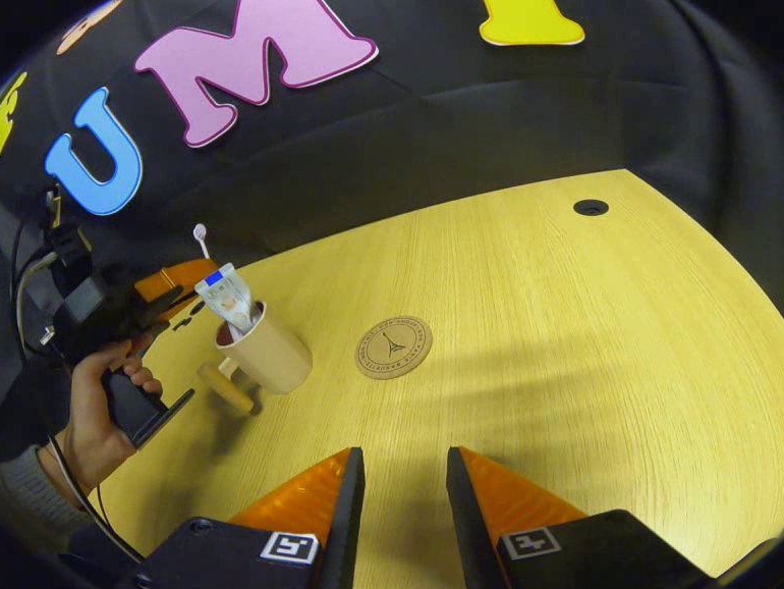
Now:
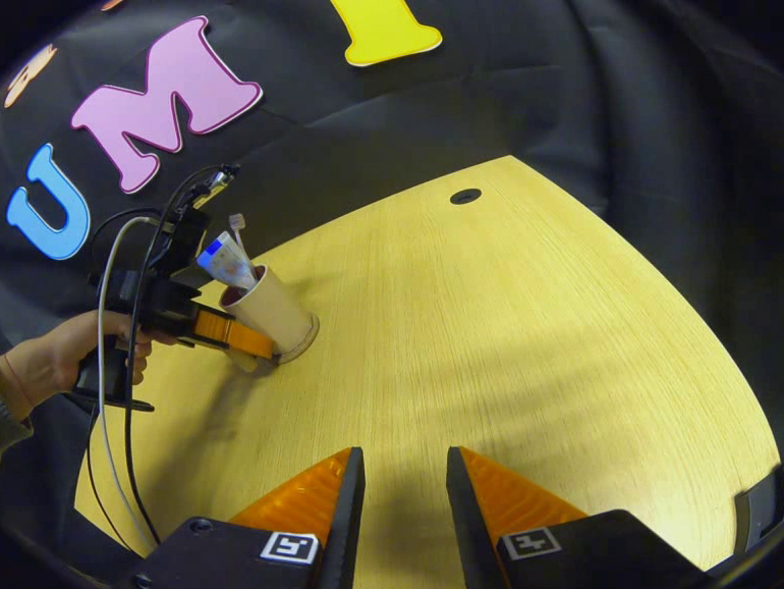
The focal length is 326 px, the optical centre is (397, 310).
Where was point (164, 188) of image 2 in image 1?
[238, 145]
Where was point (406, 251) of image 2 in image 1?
[535, 259]
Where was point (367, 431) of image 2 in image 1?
hidden
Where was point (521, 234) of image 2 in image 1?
[662, 265]
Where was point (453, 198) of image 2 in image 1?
[577, 206]
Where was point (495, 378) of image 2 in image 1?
[652, 430]
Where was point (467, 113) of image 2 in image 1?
[594, 117]
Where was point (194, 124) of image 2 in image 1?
[289, 76]
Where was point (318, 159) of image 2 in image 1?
[429, 137]
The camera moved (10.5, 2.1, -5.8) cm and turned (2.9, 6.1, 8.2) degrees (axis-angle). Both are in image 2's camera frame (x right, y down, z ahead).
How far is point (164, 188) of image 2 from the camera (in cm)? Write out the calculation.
Match in image 1: (238, 145)
Lens distortion: too large to triangulate
Depth by eye ≈ 49.3 cm
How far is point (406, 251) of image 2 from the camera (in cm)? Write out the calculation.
Match in image 1: (535, 259)
Lens distortion: too large to triangulate
Depth by eye ≈ 44.9 cm
